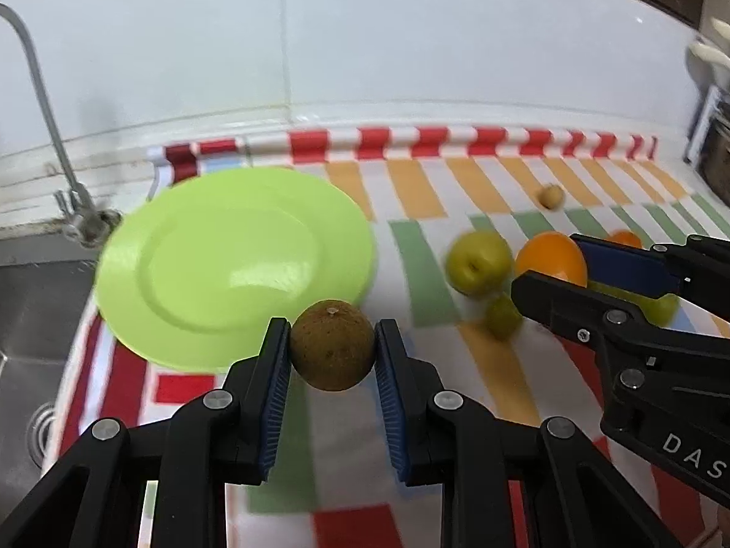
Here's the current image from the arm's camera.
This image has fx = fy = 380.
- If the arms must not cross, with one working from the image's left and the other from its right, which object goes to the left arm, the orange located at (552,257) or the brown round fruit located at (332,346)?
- the brown round fruit
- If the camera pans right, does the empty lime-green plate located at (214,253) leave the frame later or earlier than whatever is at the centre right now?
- earlier
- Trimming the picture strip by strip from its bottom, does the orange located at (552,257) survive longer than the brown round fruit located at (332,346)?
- yes
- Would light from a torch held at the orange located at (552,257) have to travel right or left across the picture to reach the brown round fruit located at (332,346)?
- left
